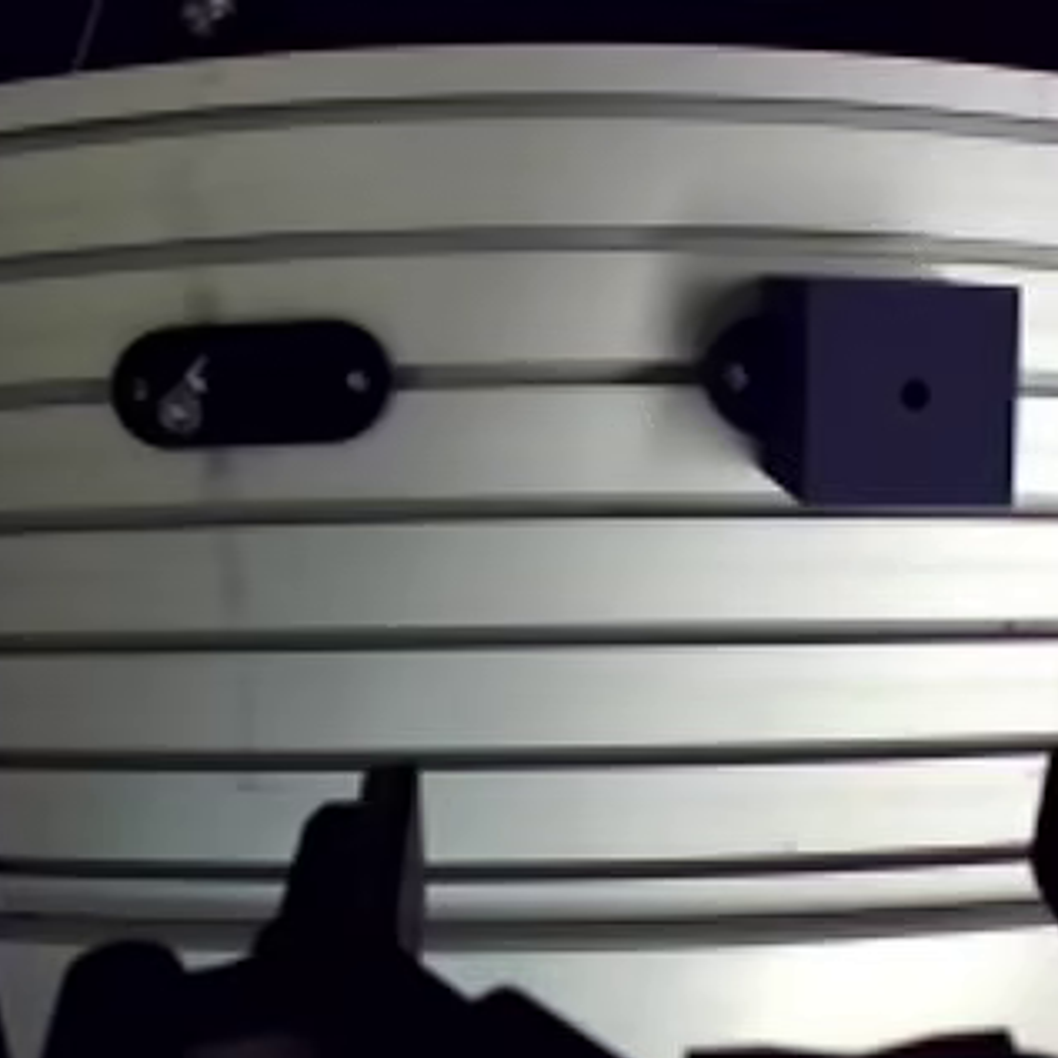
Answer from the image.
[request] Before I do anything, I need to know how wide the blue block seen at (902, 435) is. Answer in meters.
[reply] ~0.075 m
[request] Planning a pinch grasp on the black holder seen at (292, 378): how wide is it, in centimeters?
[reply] ~4.6 cm
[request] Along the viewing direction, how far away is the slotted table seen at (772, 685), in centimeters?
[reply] ~50.0 cm
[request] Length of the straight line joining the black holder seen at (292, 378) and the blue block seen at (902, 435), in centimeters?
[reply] ~21.5 cm
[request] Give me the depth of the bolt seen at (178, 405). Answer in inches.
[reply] ~16.5 in
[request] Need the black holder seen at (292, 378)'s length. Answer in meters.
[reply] ~0.106 m
